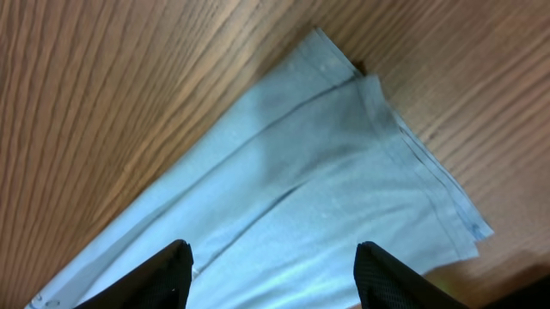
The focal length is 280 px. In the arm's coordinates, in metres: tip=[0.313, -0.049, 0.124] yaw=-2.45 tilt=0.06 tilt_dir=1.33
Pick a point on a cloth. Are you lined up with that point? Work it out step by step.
Cloth: pixel (308, 178)
Where the gripper would land: (282, 121)
Gap right in the image ~ 0.022 m
Gap up in the image ~ -0.049 m
Image right, in the arm's axes = (cos(yaw), sin(yaw)) = (cos(-2.45), sin(-2.45)) = (-0.770, -0.638)
Image up, in the arm's axes = (-sin(yaw), cos(yaw)) = (0.638, -0.770)
Move = gap right * image right + gap up * image up = 0.022 * (-0.770, -0.638) + (-0.049) * (0.638, -0.770) = (-0.048, 0.024) m
Goal = tip + move = (0.313, -0.049) + (-0.048, 0.024) = (0.265, -0.025) m
Distance to move = sqrt((-0.048)**2 + 0.024**2) = 0.054 m
Lined up (within 0.02 m)? 0.054 >= 0.02, so no
